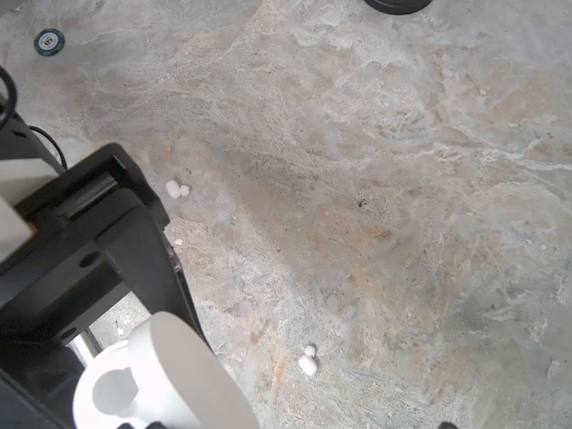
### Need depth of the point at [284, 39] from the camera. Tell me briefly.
Close to 48.4 cm.

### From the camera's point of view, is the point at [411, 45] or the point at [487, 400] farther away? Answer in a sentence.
It would be the point at [411, 45].

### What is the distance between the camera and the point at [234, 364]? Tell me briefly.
Around 35.6 cm.

